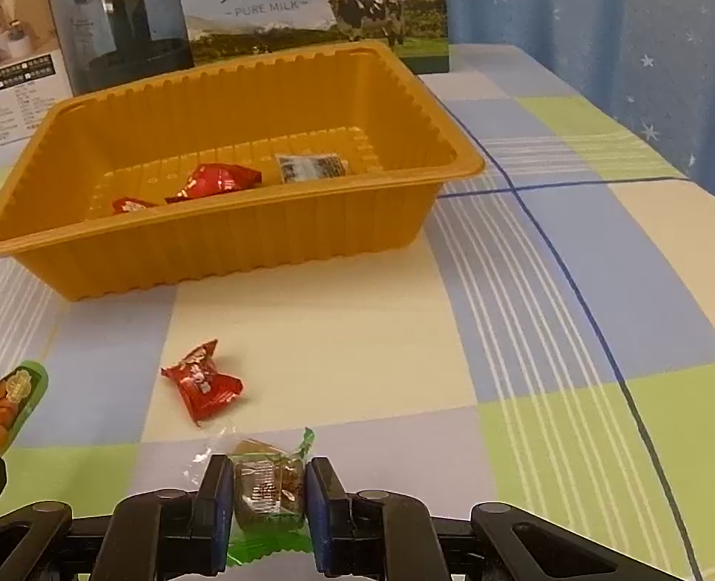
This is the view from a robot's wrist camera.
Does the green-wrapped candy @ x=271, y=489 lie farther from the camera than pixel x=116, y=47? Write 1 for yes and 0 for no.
0
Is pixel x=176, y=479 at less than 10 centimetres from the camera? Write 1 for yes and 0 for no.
0
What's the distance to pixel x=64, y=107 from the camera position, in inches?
Somewhere near 14.9 inches.
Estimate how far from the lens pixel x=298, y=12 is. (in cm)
It's 52.3 centimetres away.
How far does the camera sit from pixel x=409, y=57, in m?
It's 0.567 metres away.
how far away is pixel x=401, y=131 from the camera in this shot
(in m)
Around 0.356 metres.
